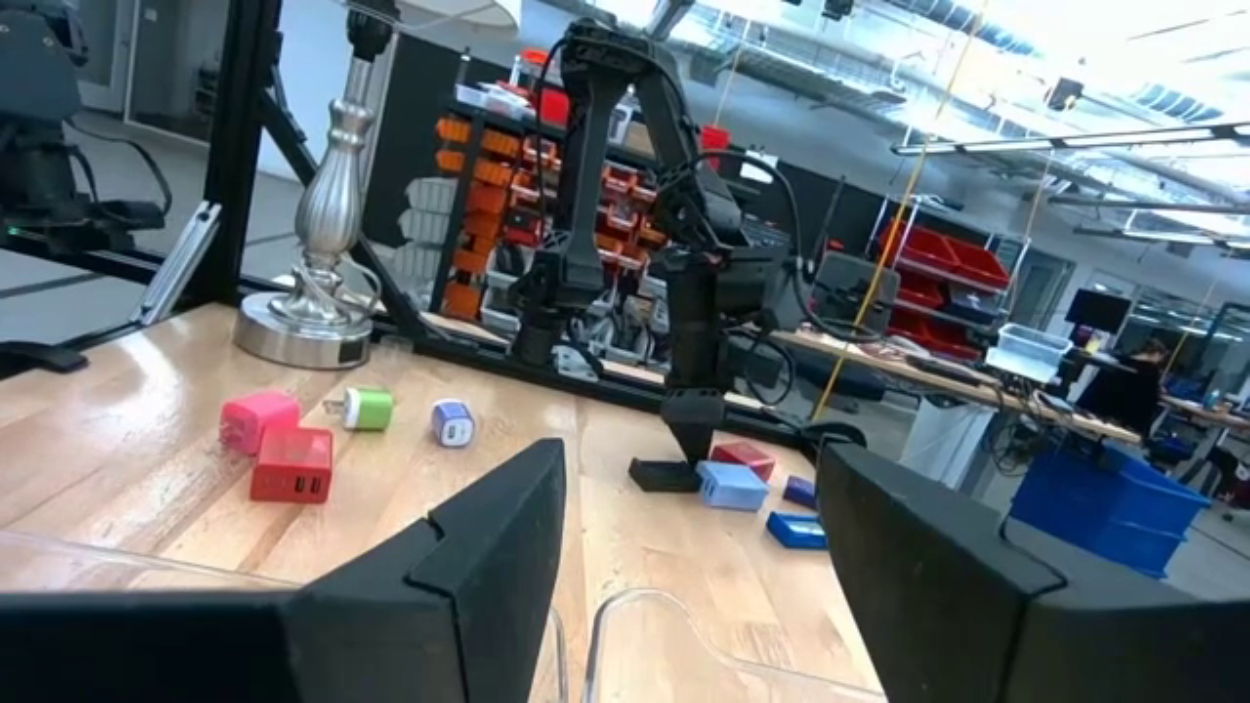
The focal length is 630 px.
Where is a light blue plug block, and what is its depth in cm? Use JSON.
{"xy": [735, 491], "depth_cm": 55.8}
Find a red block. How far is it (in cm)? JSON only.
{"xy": [297, 450], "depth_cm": 39.7}
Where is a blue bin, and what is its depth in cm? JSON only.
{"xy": [1096, 498], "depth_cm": 259.0}
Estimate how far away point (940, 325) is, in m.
4.143
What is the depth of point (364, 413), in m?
0.496
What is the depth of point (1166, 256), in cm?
466.5
